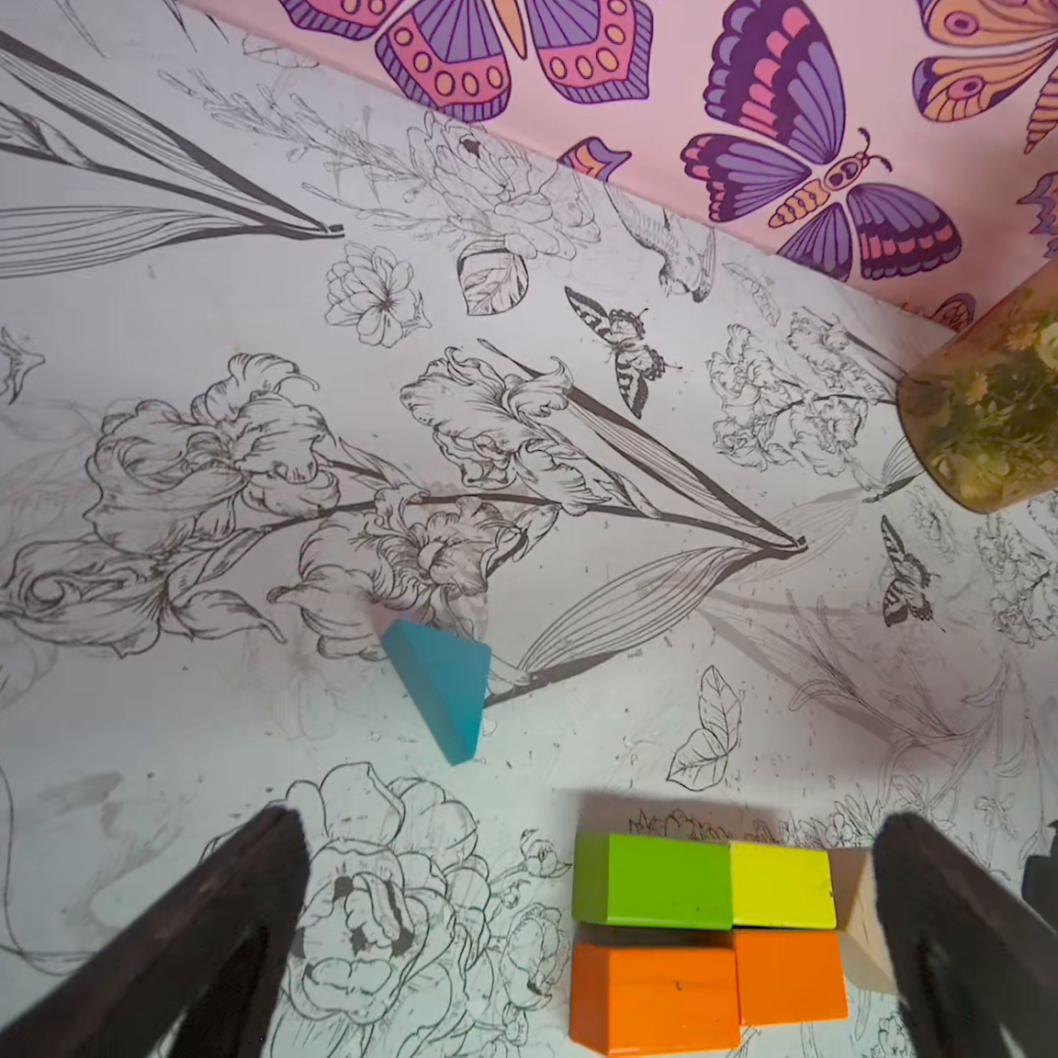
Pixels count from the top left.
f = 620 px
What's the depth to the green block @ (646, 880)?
9.7in
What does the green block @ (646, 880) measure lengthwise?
2.6in
